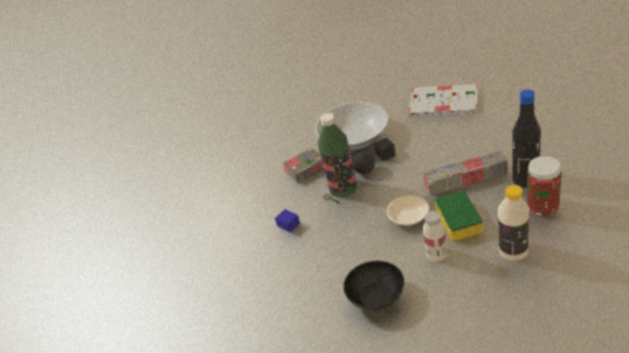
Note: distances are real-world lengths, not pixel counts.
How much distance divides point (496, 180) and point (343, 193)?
0.359 metres

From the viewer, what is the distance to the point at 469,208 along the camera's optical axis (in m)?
1.369

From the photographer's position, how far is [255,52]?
2.224 metres

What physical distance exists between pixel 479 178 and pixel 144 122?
1.063m

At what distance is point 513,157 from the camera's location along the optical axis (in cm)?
140.7

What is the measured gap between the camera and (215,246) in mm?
1497

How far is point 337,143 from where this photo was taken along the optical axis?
4.755 feet

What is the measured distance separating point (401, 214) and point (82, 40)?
1.717 meters

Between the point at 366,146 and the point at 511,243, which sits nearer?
the point at 511,243

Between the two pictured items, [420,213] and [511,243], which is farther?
[420,213]

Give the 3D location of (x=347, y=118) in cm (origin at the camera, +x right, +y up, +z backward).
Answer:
(9.2, 15.7, -176.1)

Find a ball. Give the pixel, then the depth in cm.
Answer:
(364,163), 155.0 cm

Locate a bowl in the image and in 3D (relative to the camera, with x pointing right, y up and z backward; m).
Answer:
[358,123], at (0.120, 0.144, -1.752)

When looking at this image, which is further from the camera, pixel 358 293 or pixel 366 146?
pixel 366 146

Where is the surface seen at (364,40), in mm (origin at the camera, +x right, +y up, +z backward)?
(165, 447, -2134)

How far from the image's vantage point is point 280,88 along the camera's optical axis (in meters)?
2.001

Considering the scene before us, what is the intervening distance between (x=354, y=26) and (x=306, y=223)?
3.202 feet

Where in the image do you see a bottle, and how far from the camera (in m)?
[525,139], 1.352 m

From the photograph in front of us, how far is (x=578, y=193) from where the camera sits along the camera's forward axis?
1385mm

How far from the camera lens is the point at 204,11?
258.7 cm
